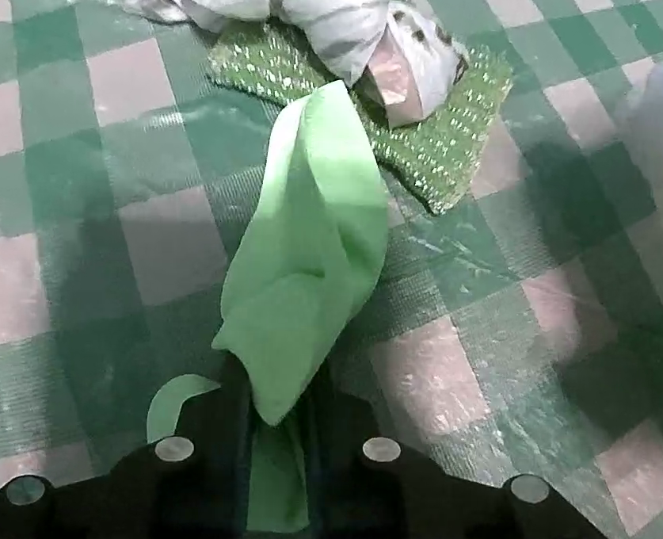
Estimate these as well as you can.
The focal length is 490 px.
<question>please estimate depth for the spot at pixel 206,143
In metres, please. Roughly is fine. Format: JSON</question>
<answer>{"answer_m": 0.16}</answer>
<question>please estimate depth for the spot at pixel 413,163
In metres, please. Roughly is fine. Format: JSON</question>
<answer>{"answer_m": 0.16}</answer>
<question>please estimate depth for the spot at pixel 124,120
In metres, please. Roughly is fine. Format: JSON</question>
<answer>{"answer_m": 0.16}</answer>
<question>please estimate depth for the spot at pixel 98,239
In metres, please. Roughly is fine. Format: JSON</question>
<answer>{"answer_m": 0.14}</answer>
<question>please estimate depth for the spot at pixel 321,104
In metres, please. Roughly is fine. Format: JSON</question>
<answer>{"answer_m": 0.12}</answer>
<question>please estimate depth for the spot at pixel 404,529
In metres, please. Roughly is fine. Format: JSON</question>
<answer>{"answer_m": 0.07}</answer>
<question>Give me the depth of the spot at pixel 627,236. In metres, please. Roughly is fine. Format: JSON</question>
<answer>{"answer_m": 0.17}</answer>
<question>Give the 3D distance separating the spot at pixel 627,236 and the spot at pixel 206,143. In metres, please. Roughly is fine. Format: JSON</question>
<answer>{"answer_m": 0.17}</answer>
